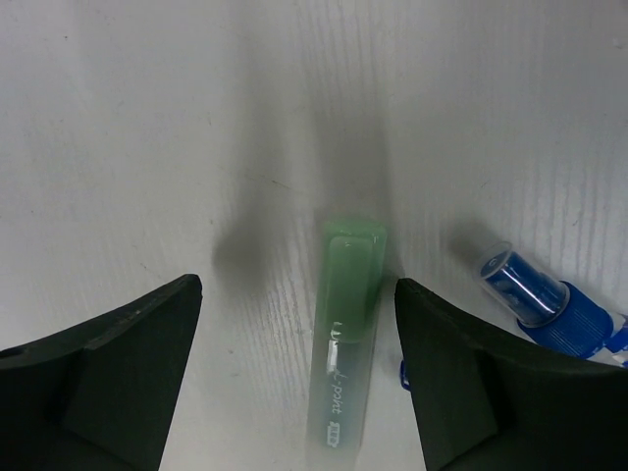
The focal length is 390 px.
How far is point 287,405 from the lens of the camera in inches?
6.82

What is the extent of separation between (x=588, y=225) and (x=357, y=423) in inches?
4.75

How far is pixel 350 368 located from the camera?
0.161 m

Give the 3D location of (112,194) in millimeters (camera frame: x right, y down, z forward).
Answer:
(-81, -19, 156)

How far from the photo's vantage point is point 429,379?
106 mm

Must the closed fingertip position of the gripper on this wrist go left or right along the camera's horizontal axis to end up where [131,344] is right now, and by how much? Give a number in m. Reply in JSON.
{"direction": "left", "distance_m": 0.038}

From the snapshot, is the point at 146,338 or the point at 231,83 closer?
the point at 146,338

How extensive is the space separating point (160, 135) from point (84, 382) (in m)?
0.099

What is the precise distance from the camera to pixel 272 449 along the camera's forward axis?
0.182 meters

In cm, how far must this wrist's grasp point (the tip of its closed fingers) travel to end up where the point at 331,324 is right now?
2.1

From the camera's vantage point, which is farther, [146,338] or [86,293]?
[86,293]

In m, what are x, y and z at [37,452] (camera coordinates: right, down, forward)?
(-0.048, 0.037, 0.066)

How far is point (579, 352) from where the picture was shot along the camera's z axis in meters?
0.119

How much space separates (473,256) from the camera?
14.0cm

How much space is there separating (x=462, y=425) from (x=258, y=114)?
11.4 cm

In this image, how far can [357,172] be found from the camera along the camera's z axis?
13.8 centimetres

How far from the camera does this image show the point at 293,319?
0.160 metres

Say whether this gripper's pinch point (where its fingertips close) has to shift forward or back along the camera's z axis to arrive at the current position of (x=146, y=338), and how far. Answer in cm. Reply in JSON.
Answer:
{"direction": "back", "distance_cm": 4.7}

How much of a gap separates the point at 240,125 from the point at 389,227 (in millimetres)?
66

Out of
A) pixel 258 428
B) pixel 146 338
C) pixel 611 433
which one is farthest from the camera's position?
pixel 258 428

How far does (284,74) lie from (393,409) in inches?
5.58

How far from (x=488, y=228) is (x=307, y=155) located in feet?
0.228

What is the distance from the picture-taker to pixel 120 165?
152 mm

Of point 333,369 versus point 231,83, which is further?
point 333,369

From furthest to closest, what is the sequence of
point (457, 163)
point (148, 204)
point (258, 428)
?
1. point (258, 428)
2. point (148, 204)
3. point (457, 163)

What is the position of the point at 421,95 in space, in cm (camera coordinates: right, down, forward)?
(3.7, -4.8, 12.7)

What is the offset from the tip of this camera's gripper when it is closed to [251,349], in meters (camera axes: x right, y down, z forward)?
(-0.020, 0.030, 0.018)
